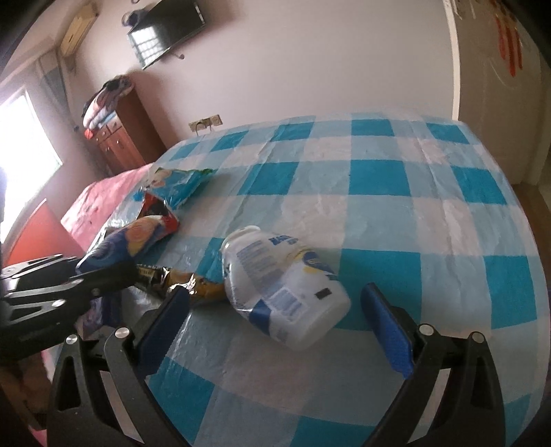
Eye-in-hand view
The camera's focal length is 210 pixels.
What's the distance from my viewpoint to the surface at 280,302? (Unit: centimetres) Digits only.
9.6

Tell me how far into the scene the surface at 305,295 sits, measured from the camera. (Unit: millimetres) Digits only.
94

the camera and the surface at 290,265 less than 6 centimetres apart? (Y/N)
N

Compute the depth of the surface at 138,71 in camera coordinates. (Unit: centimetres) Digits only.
115.0

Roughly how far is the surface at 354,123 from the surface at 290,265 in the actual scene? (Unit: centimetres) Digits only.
23.7

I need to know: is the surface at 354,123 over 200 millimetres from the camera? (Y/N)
Y

